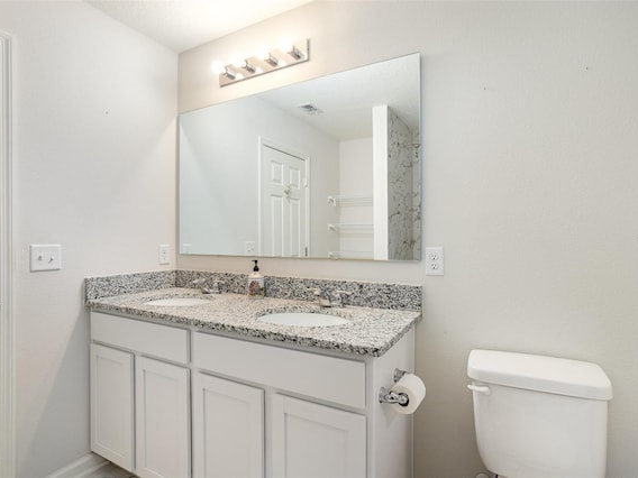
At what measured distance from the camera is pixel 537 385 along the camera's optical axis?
1084mm

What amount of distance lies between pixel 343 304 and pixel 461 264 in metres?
0.54

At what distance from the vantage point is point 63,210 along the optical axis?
1641 millimetres

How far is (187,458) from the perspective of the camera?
1392 mm

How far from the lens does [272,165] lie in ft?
6.10

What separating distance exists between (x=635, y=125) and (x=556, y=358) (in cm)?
83

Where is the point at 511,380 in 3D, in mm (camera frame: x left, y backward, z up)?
(-611, -1118, -451)

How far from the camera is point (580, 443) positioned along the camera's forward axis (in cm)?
105

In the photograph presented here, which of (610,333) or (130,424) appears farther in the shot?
(130,424)

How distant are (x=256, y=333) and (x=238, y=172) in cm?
108

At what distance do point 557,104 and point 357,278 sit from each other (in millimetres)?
1011

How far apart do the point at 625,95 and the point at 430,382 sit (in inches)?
48.6

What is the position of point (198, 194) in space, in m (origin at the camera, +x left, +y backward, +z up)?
(0.73, -2.12, 0.27)

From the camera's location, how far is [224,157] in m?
2.05

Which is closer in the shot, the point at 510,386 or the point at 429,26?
the point at 510,386

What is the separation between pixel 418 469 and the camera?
4.89 feet

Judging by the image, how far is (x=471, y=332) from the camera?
4.57 ft

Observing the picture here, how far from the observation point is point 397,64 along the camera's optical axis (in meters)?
1.52

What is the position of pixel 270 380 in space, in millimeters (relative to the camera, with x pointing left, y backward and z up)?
(166, -1192, -482)

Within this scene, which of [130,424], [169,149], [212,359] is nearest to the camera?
[212,359]

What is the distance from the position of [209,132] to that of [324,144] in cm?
79

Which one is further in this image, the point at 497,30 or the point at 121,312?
the point at 121,312

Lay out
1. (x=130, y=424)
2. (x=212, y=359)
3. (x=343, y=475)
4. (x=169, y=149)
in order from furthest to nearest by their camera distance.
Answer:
(x=169, y=149), (x=130, y=424), (x=212, y=359), (x=343, y=475)
